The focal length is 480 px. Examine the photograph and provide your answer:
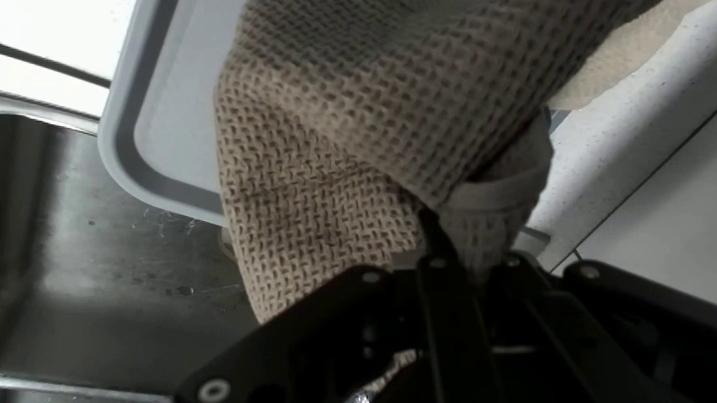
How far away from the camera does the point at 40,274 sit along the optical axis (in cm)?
58.9

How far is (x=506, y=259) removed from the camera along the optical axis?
134 mm

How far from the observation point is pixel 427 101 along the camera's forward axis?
132 millimetres

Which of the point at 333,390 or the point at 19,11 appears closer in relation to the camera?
the point at 333,390

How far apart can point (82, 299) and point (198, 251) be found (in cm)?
16.5

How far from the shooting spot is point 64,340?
595 mm

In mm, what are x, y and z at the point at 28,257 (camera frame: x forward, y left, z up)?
(567, 389, -66)

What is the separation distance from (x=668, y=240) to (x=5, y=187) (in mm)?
623

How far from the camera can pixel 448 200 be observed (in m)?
0.140

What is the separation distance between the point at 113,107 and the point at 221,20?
0.093 m

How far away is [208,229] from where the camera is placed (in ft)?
1.970

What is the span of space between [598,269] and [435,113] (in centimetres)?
5.8

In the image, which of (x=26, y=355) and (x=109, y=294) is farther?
(x=109, y=294)

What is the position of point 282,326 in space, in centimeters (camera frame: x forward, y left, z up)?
(10.1, 1.6, -2.6)

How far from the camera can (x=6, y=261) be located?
551 mm

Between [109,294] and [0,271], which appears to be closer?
[0,271]

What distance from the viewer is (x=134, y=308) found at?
65.0 centimetres
